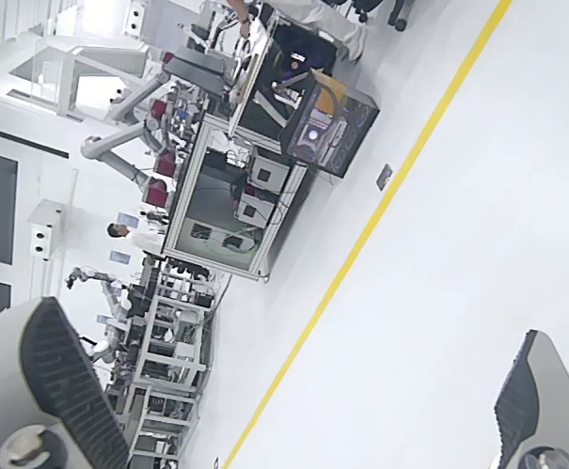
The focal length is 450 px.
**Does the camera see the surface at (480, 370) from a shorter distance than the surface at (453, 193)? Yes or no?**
yes

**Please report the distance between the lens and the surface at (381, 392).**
179 cm

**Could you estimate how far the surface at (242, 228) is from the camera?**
373 cm

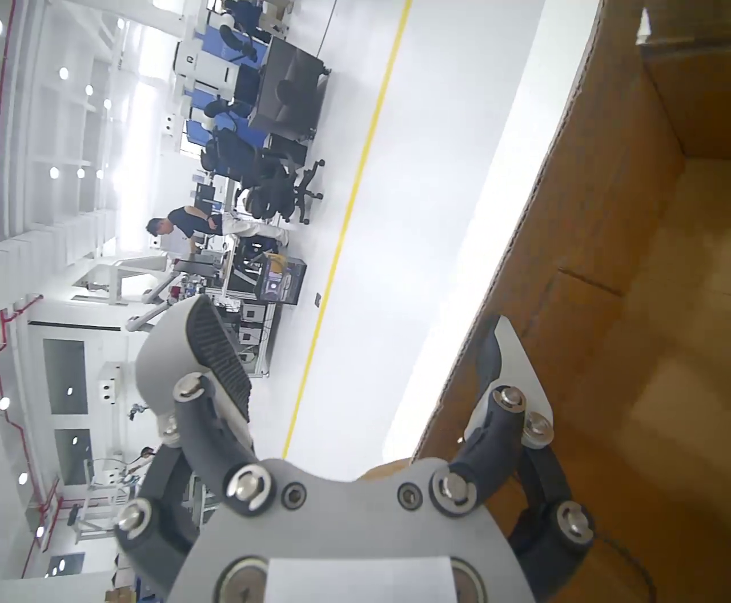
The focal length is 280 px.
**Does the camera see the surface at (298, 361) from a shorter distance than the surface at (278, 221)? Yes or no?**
yes

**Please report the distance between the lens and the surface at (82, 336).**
865 cm

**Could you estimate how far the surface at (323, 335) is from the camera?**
233 cm

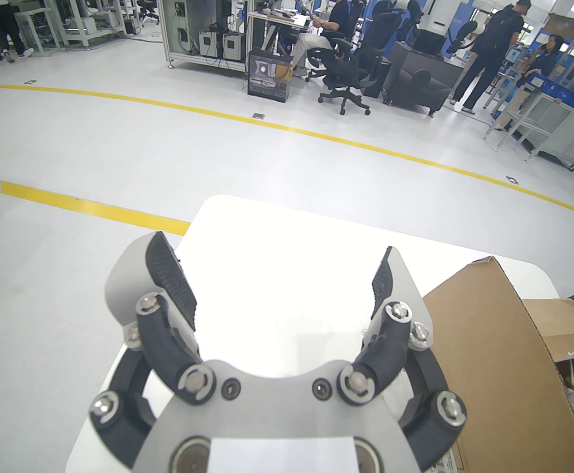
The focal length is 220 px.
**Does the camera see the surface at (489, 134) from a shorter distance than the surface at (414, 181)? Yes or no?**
no

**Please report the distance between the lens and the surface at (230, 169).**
163 cm

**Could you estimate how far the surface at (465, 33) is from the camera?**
226 cm

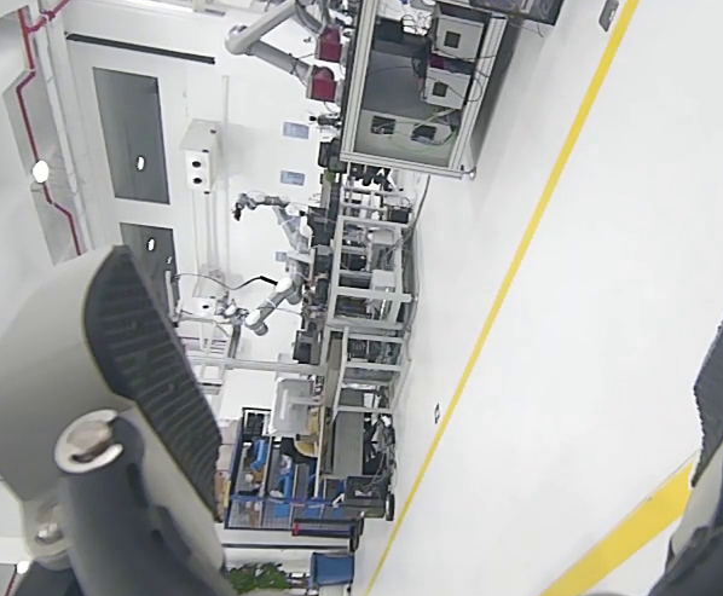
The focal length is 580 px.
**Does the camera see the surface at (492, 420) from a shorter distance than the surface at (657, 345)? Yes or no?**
no

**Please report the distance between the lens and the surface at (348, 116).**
362 cm

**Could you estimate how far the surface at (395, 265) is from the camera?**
556 cm

